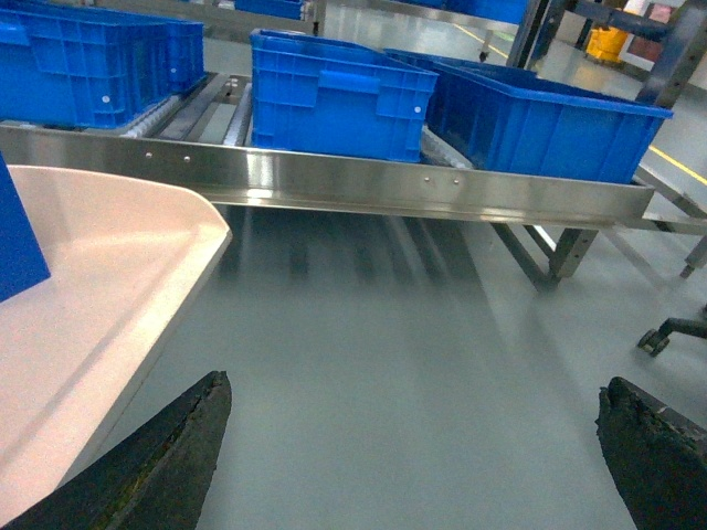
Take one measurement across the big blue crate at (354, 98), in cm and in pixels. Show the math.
Actual span ~ 31.4 cm
Edges: (253, 87), (425, 106)
Apparent span = sqrt((425 - 253)**2 + (106 - 87)**2) = 173 px
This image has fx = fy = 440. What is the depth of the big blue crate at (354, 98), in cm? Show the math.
Depth = focal length * actual span / apparent span = 440 * 31.4 / 173 = 79.9 cm
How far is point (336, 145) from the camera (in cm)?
85.1
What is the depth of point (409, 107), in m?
0.836
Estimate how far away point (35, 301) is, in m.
0.236
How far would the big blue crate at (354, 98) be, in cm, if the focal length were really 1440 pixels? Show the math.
Depth = focal length * actual span / apparent span = 1440 * 31.4 / 173 = 261.4 cm
